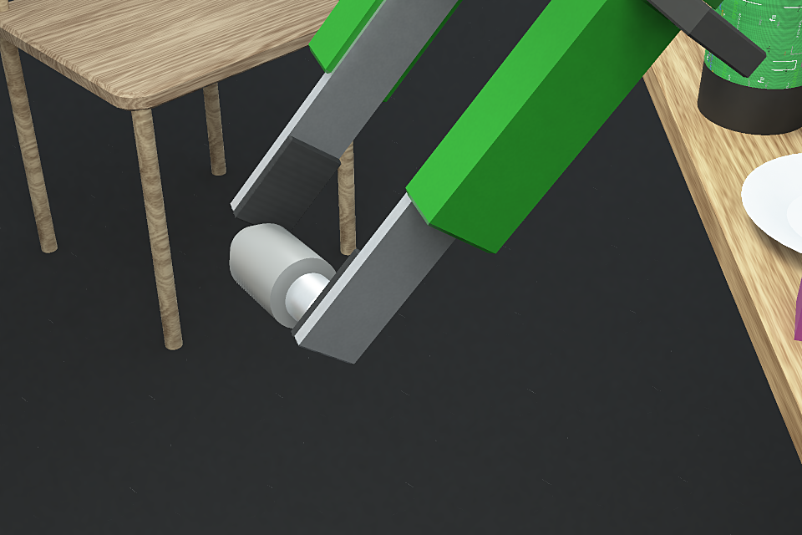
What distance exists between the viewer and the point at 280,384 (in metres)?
1.890

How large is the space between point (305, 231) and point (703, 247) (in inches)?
28.42

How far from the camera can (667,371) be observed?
1.916 m

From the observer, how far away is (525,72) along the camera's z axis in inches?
9.69

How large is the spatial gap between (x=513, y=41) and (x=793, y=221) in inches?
83.16

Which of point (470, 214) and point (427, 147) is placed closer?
point (470, 214)

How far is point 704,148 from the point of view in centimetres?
93.2

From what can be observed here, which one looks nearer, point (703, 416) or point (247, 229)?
point (247, 229)

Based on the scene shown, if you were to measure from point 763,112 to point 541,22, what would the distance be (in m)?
0.737

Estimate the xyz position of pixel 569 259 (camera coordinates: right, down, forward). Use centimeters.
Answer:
(29.9, -1.4, 216.4)

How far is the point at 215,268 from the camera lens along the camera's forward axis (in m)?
2.142

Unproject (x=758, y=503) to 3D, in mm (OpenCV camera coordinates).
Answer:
(495, 326, 1688)

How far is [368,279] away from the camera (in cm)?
27.2

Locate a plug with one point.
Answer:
[278,271]

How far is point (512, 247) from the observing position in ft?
7.204

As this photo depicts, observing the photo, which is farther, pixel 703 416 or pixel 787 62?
pixel 703 416

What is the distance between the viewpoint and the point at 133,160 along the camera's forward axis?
8.016ft

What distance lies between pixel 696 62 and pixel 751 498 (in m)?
0.846
